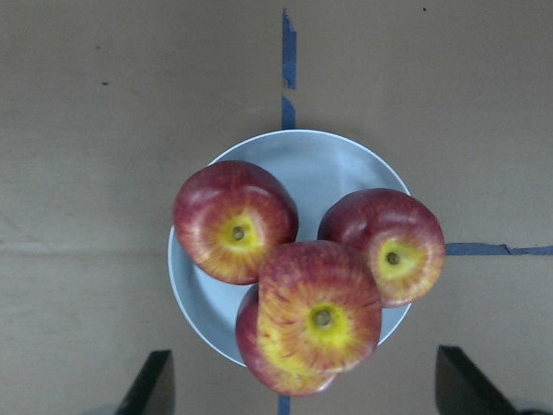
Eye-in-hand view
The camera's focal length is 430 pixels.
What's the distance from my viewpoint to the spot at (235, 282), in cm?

About 25.5 centimetres from the camera.

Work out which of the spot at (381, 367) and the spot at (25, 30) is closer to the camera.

Should be the spot at (25, 30).

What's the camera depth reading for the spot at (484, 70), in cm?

I'd say 31.0 centimetres.

